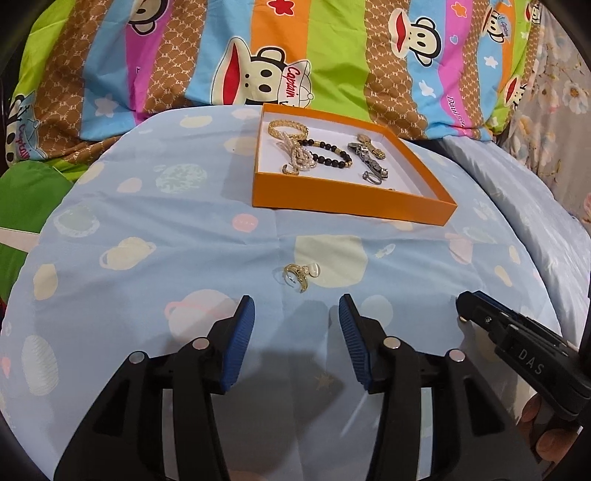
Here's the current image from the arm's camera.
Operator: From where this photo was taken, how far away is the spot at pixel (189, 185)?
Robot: 18.8 cm.
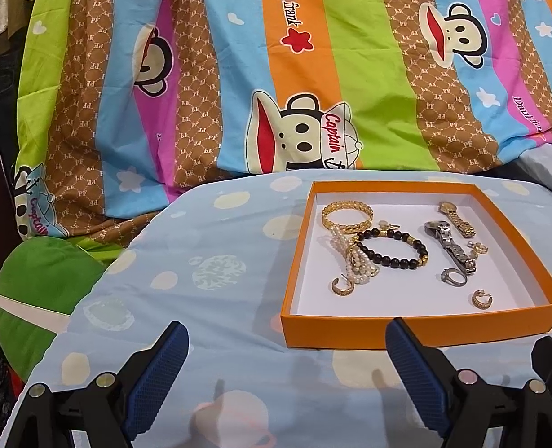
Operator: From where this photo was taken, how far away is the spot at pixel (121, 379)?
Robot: 6.3 cm.
